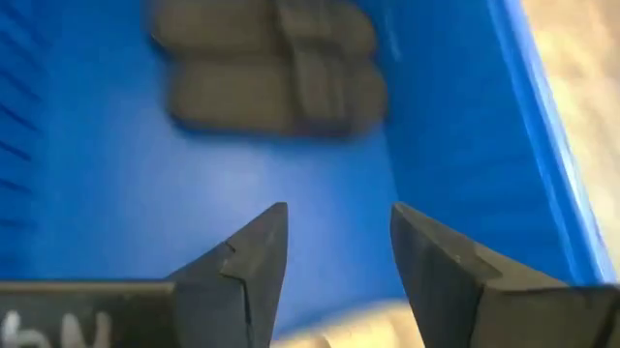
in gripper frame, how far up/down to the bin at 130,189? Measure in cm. down by 7.7 cm
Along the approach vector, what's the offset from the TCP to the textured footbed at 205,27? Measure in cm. 29.3 cm
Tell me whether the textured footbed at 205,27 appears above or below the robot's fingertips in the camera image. above
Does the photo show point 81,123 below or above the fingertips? above
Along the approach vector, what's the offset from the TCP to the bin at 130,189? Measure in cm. 20.4 cm
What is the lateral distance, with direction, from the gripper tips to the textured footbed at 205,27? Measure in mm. left by 128 mm
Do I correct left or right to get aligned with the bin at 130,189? left
